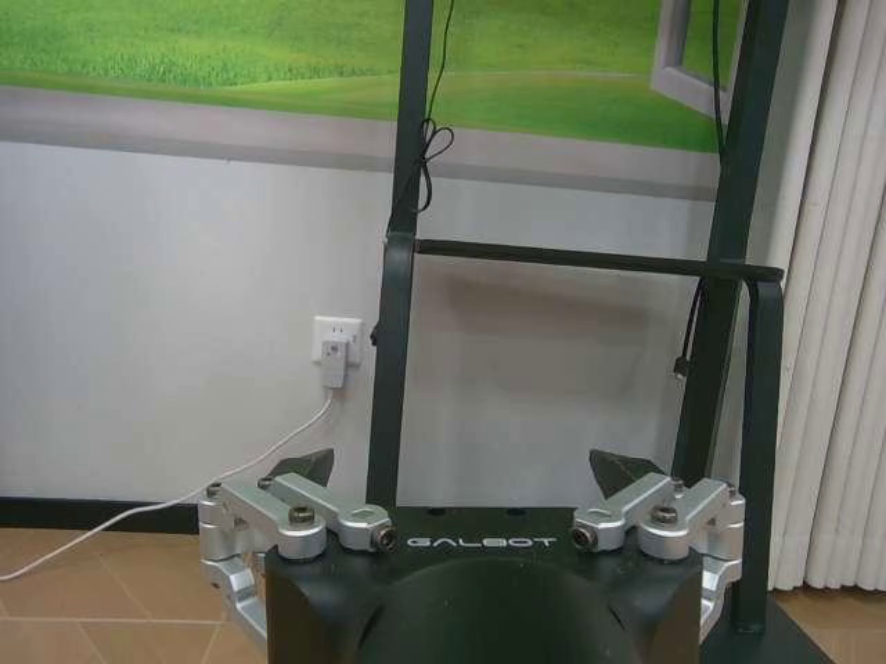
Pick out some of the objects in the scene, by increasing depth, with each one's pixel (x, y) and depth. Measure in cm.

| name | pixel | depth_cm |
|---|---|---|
| black metal stand | [724, 270] | 68.8 |
| white power plug | [334, 352] | 94.6 |
| white curtain | [829, 526] | 94.8 |
| white wall socket | [332, 328] | 96.7 |

